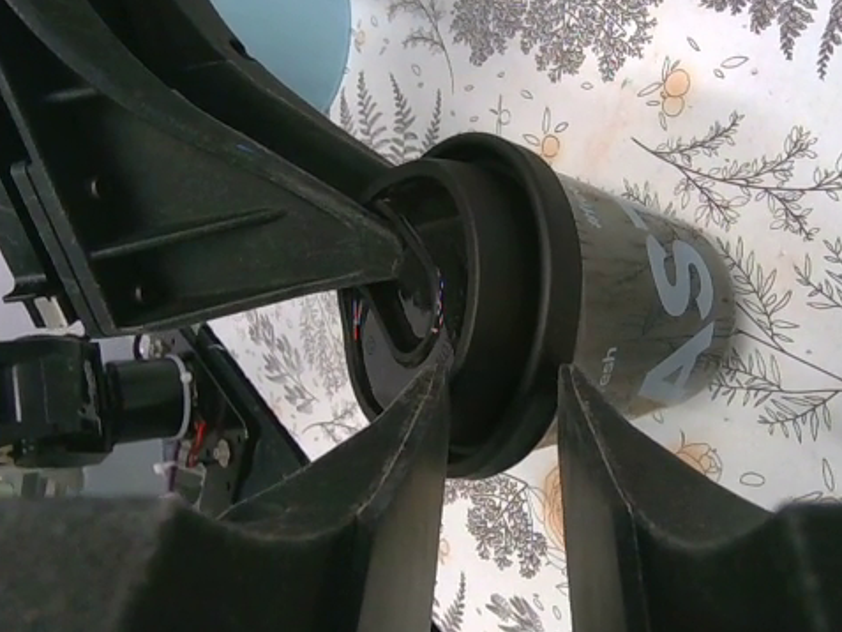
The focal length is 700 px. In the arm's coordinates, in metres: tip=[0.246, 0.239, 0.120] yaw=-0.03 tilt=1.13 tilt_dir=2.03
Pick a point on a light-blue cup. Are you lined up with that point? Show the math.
Light-blue cup: at (285, 2)
Where the gripper would land, going straight down: (522, 381)
Error right in the picture ~ -0.235 m
Error up in the picture ~ 0.186 m
Picture right, in the arm's axes = (cos(yaw), sin(yaw)) = (cos(-0.03), sin(-0.03)) = (1.000, -0.030)
Picture up, in the arm's axes = (-sin(yaw), cos(yaw)) = (0.030, 1.000)
Move = error right * picture right + error up * picture up = -0.235 * (1.000, -0.030) + 0.186 * (0.030, 1.000) = (-0.229, 0.193) m
Target = tip + move = (0.246, 0.239) + (-0.229, 0.193) = (0.017, 0.432) m
Distance to move = sqrt((-0.229)**2 + 0.193**2) = 0.299 m
Lined up (within 0.02 m)? 0.299 >= 0.02, so no
